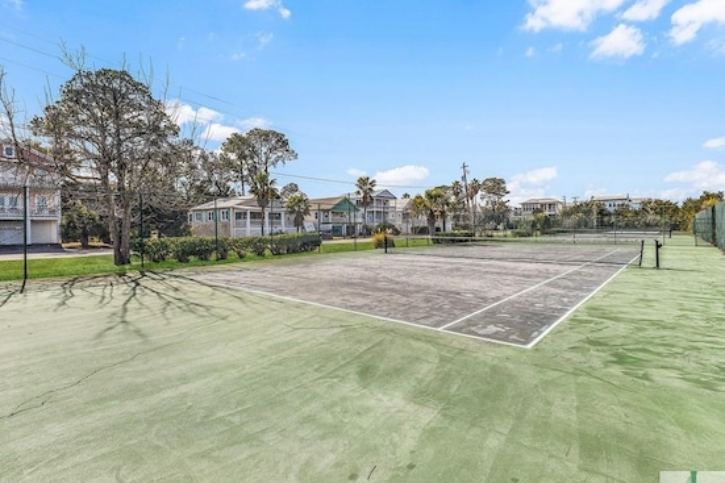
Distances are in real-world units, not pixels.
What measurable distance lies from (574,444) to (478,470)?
0.84m

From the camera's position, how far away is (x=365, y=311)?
7174 mm

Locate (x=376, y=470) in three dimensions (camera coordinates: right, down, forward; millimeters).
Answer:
(98, 1510, 2482)

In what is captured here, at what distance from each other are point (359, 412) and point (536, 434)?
142 centimetres

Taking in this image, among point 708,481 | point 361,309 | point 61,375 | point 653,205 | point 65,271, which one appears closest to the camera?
point 708,481

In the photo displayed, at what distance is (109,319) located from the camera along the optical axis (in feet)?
22.2

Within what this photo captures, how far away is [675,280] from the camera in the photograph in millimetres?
10492

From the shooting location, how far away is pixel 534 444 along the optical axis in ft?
8.97

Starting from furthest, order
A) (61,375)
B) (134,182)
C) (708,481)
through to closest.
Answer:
1. (134,182)
2. (61,375)
3. (708,481)

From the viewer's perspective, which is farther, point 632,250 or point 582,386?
point 632,250

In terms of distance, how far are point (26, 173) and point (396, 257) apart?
1561cm

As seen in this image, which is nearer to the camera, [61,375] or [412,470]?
[412,470]

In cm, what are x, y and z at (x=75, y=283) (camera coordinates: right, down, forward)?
(-818, 121, 1111)

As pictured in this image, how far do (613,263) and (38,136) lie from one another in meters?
23.5

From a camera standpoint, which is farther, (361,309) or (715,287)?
(715,287)

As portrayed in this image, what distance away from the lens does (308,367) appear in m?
4.35

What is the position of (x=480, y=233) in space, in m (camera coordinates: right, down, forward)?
(14.69, -0.94, 46.62)

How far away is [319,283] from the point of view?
10.8 m

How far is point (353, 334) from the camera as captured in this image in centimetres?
559

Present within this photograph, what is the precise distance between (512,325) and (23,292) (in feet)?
37.1

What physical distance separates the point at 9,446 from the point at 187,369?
1625 mm

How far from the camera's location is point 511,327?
19.6ft

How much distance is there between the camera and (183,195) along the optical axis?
17.4 m
